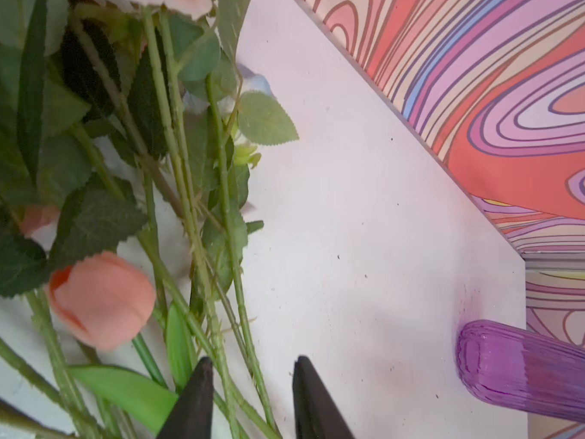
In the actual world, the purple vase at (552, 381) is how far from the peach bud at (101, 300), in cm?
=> 50.9 centimetres
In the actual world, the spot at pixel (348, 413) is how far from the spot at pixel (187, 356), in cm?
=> 21.7 centimetres
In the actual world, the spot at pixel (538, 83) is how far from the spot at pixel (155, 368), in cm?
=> 50.3 centimetres
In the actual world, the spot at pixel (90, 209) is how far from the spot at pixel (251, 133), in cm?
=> 12.5 centimetres
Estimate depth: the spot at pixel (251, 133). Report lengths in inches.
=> 7.8 inches
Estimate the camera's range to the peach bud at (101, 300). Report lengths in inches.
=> 3.9 inches
